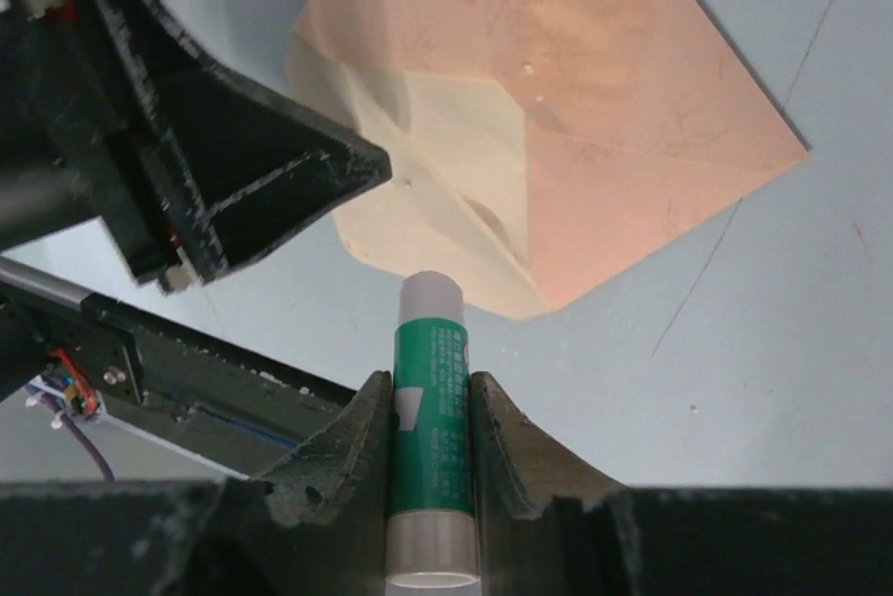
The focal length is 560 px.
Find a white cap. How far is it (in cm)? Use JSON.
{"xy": [431, 535], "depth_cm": 11.1}
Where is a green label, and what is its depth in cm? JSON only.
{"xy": [431, 477], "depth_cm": 11.7}
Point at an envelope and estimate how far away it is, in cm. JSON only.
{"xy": [577, 124], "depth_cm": 20.6}
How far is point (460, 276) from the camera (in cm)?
26.3
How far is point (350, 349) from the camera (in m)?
0.318
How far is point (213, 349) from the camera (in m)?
0.363
